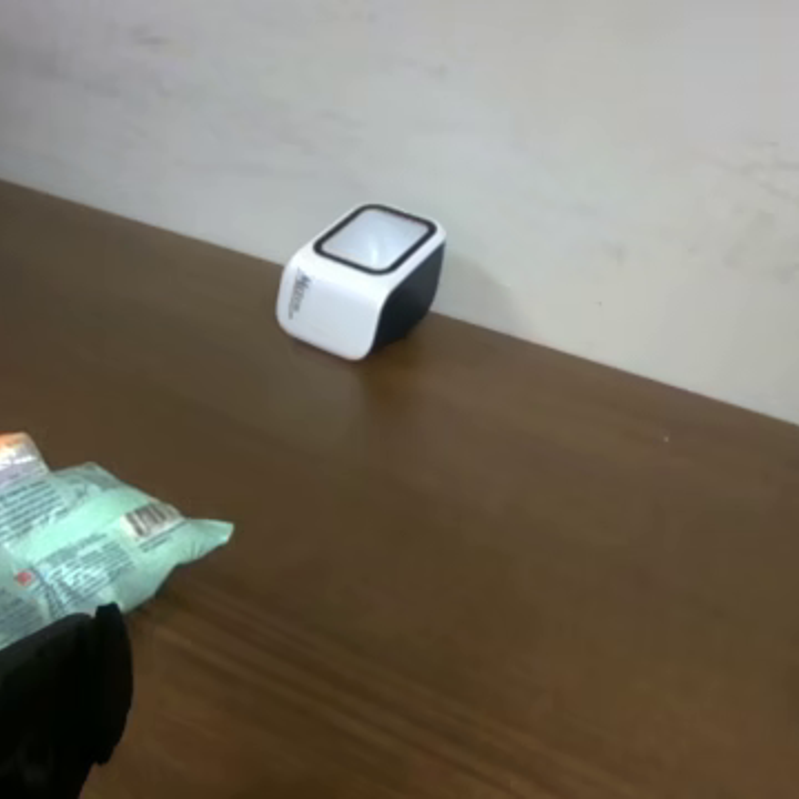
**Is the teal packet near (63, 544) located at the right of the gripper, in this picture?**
No

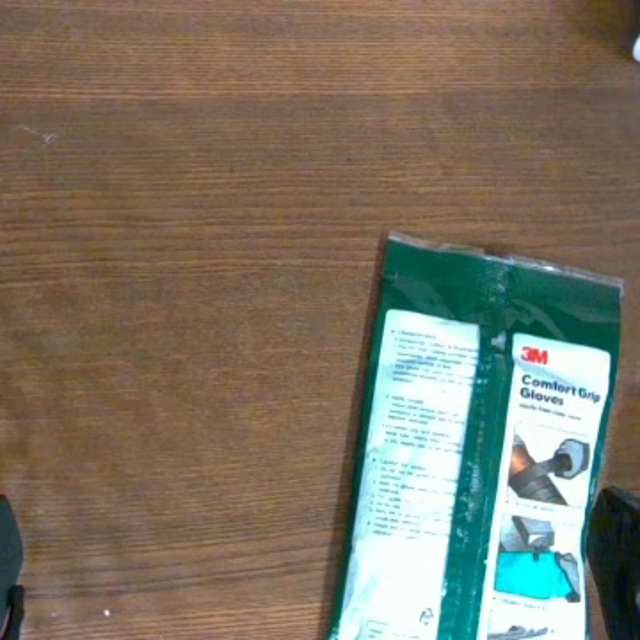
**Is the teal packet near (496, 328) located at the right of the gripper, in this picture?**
Yes

